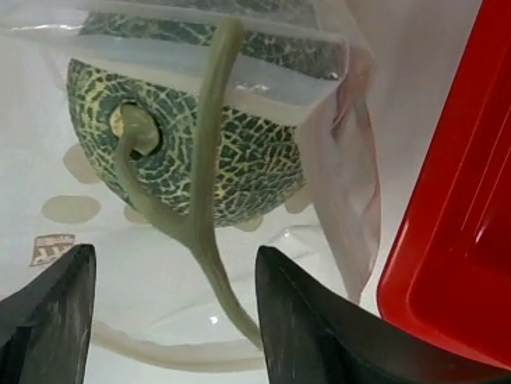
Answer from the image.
- the red tray at (501,274) range from camera (cm): 25
- the red tray at (501,274) side relative to gripper (left/right): right
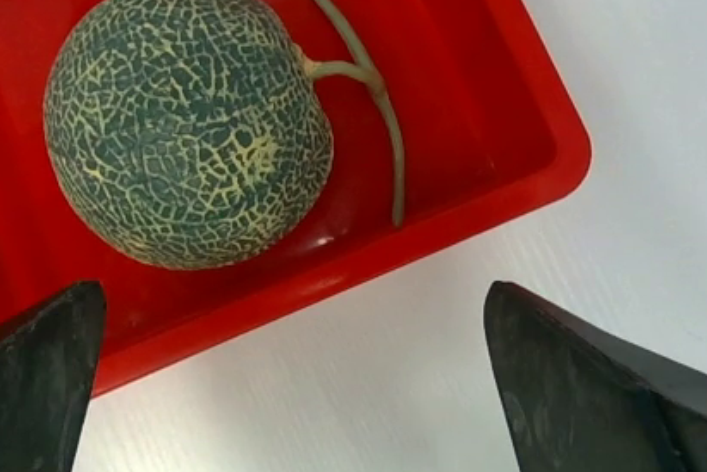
- the netted melon at (186,128) range from camera (cm): 23
- the netted melon at (186,128) side relative to gripper (left/right): left
